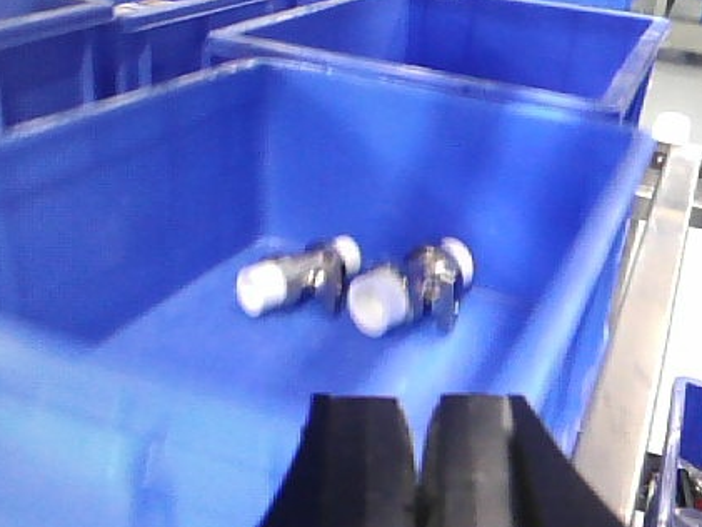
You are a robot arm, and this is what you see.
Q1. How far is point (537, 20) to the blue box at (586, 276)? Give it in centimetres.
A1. 74.2

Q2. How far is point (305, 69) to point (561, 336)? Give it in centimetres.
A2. 40.9

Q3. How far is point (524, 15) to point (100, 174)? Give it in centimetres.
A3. 67.8

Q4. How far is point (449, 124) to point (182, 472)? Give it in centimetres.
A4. 41.4

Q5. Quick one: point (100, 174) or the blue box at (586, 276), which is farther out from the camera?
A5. point (100, 174)

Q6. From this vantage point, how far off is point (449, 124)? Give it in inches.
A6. 24.6

